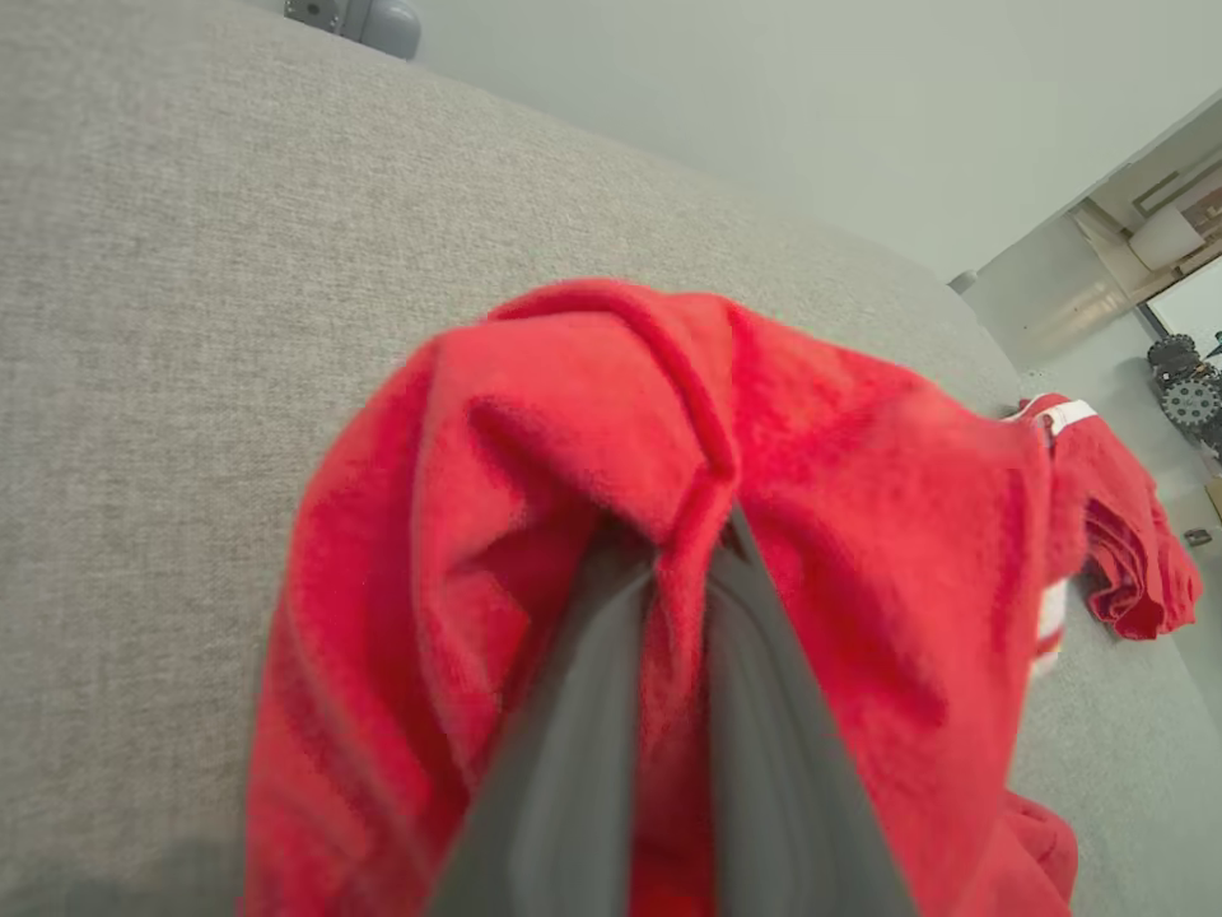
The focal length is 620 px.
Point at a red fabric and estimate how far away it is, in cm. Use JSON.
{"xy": [1144, 575], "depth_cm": 33.3}
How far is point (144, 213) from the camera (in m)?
0.148
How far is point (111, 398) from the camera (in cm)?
12.4
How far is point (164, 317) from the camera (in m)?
0.138
